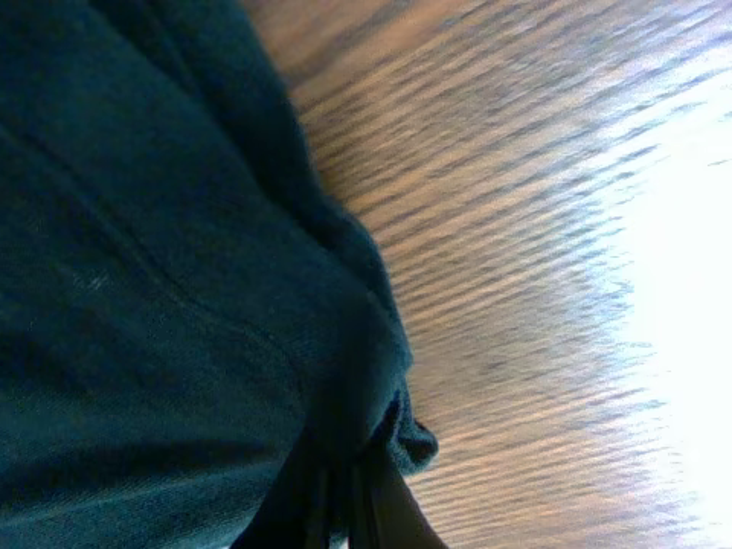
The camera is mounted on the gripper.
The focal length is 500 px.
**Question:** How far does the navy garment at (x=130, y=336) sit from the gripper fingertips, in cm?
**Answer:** 4 centimetres

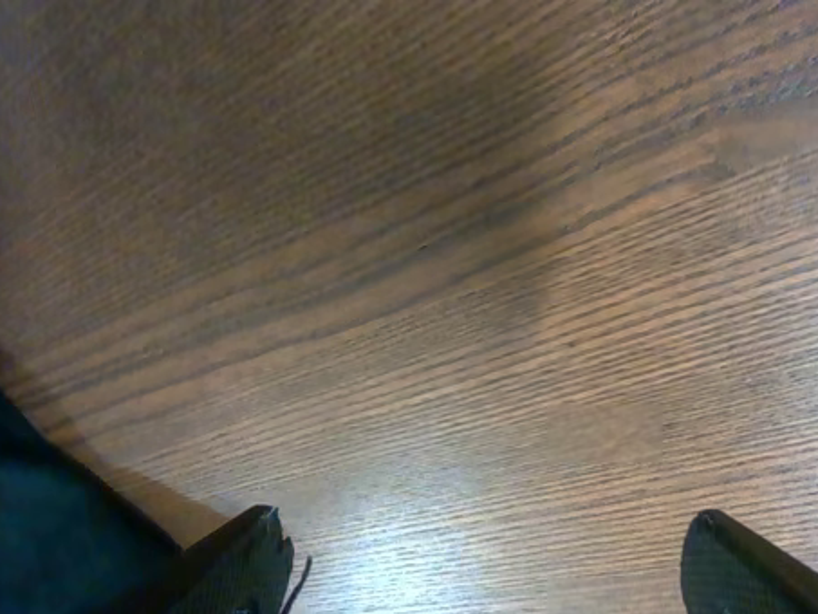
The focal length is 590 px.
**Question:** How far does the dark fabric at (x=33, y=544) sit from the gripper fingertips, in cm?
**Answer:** 22 centimetres

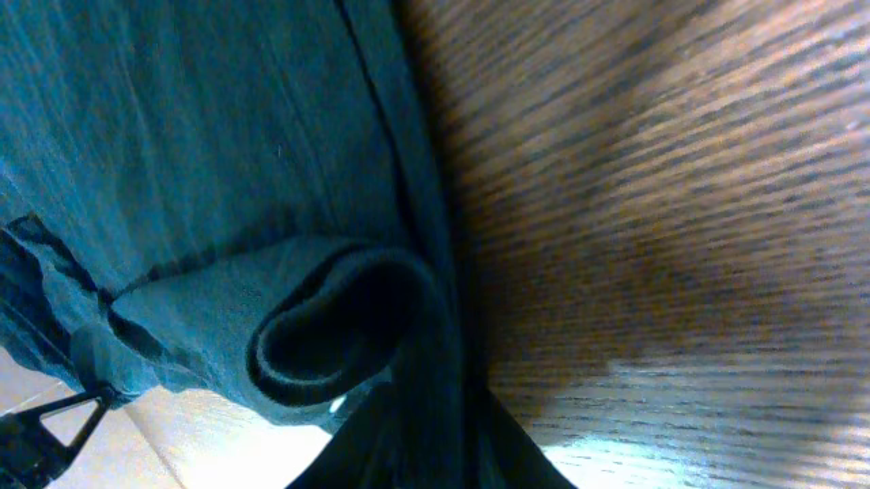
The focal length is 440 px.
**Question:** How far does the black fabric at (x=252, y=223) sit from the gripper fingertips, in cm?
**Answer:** 7 centimetres

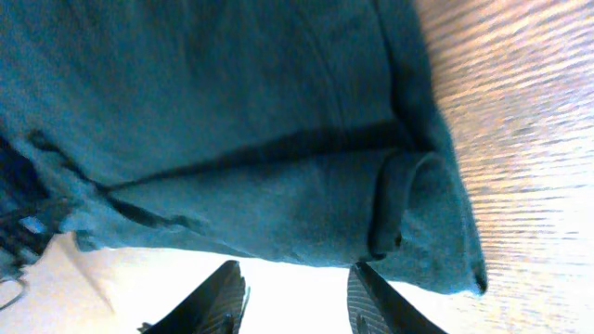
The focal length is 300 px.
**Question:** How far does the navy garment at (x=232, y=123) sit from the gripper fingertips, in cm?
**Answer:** 8 centimetres

